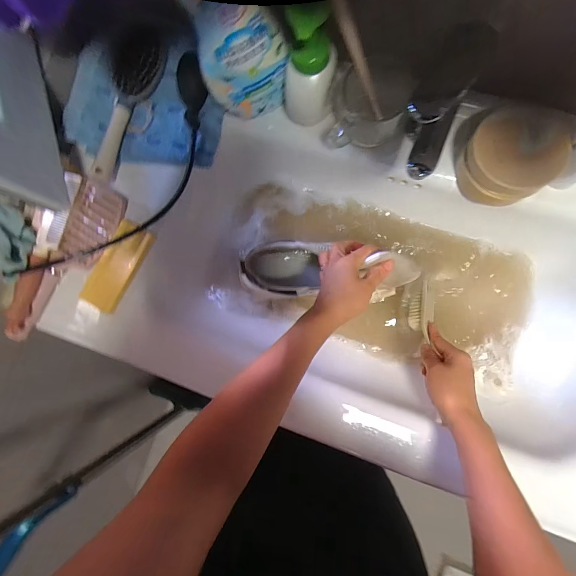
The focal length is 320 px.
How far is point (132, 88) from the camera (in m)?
0.443
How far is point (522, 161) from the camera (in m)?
0.362
